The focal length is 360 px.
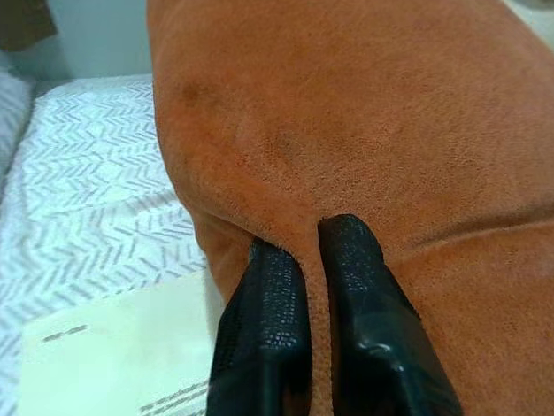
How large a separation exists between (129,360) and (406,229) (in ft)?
1.078

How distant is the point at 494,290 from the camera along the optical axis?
3.95 inches

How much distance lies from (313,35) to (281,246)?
90 mm

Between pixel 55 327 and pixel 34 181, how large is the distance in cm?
27.6

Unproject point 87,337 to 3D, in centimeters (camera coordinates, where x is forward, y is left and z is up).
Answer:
(35.6, 19.1, -13.0)

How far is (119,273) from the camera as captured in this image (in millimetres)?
420

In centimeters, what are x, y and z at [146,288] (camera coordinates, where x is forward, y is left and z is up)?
(40.4, 14.8, -9.2)

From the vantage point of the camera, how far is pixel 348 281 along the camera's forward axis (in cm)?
6.3

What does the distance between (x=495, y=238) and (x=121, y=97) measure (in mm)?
817

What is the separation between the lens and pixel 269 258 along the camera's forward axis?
0.069 metres

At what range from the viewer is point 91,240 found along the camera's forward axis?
0.457 m

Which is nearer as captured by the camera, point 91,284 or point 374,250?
point 374,250

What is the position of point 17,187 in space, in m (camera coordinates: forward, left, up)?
(0.526, 0.385, 0.031)

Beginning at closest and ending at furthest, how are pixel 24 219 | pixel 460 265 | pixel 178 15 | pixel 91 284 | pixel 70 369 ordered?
pixel 460 265, pixel 178 15, pixel 70 369, pixel 91 284, pixel 24 219

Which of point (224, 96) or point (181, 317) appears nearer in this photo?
point (224, 96)

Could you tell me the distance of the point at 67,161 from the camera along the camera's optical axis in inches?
22.92

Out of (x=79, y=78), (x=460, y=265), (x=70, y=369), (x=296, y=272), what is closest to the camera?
(x=296, y=272)

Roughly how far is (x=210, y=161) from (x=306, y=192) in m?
0.029

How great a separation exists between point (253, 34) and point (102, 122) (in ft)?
2.153

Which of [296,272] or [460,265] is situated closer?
[296,272]

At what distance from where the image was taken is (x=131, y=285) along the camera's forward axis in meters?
0.409

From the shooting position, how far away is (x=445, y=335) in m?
0.090

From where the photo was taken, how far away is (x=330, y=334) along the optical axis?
0.062 meters
